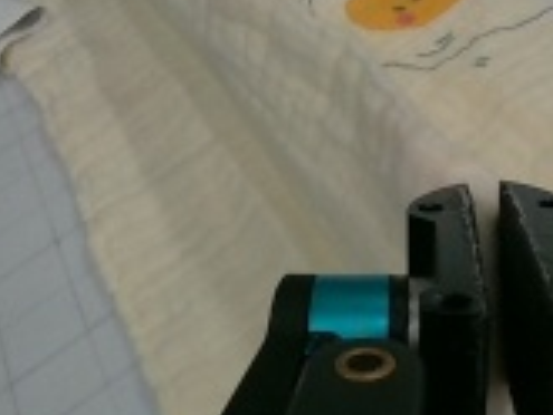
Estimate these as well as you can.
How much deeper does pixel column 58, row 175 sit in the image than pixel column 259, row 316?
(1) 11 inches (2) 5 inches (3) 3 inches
3
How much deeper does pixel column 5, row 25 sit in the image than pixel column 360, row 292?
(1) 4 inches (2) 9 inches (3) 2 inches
2
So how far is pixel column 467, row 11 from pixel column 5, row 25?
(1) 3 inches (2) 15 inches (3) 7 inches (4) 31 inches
3
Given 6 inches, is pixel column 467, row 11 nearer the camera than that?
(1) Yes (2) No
2
